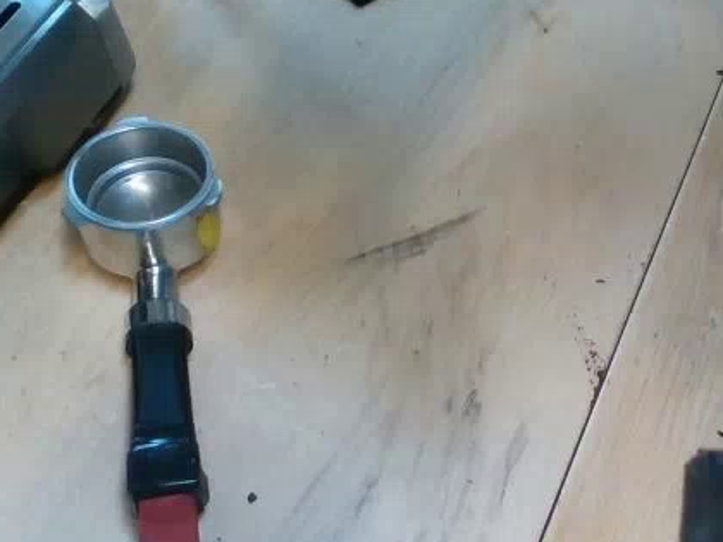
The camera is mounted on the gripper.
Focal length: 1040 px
| the pale wooden desk at (434, 303) z-depth | 44 centimeters. |
| depth gap pixel (303, 307) vs pixel (147, 541) | 9 centimeters. |
| pixel (295, 425) range from camera | 40 centimeters. |
| pixel (73, 246) distance from lens | 43 centimeters. |
